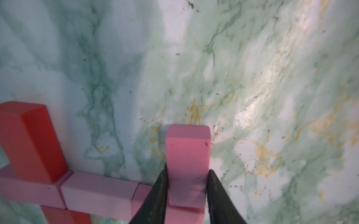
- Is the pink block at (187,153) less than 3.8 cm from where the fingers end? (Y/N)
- Y
